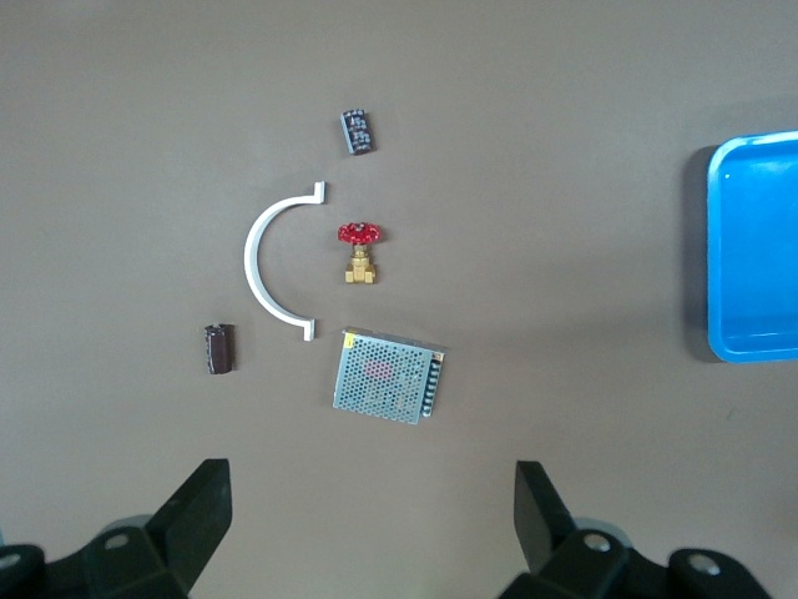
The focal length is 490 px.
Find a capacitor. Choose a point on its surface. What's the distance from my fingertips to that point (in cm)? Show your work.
Where the fingertips would meet: at (372, 487), depth ≈ 16.4 cm
Capacitor: at (220, 348), depth ≈ 62.3 cm
Ahead = object depth − fingertip depth = 62.3 − 16.4 = 45.9 cm
Right of the fingertips ≈ -22.6 cm
Down from the fingertips ≈ -0.5 cm
Distance = √(ahead² + right² + down²) = √(45.9² + (-22.6)² + (-0.5)²) = 51.2 cm
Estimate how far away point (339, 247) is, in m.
0.617
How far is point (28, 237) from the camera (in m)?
0.639
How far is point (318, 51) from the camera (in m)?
0.581
